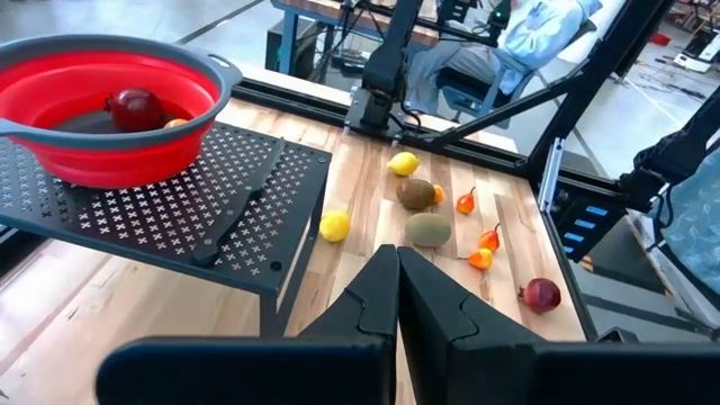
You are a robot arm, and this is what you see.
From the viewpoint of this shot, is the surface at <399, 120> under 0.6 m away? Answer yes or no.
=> no
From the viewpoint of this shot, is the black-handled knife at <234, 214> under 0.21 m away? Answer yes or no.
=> no
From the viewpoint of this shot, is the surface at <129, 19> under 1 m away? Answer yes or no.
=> no
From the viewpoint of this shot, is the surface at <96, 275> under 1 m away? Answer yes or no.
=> yes
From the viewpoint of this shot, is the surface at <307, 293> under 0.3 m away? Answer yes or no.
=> no
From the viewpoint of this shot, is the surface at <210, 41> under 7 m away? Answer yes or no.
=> yes
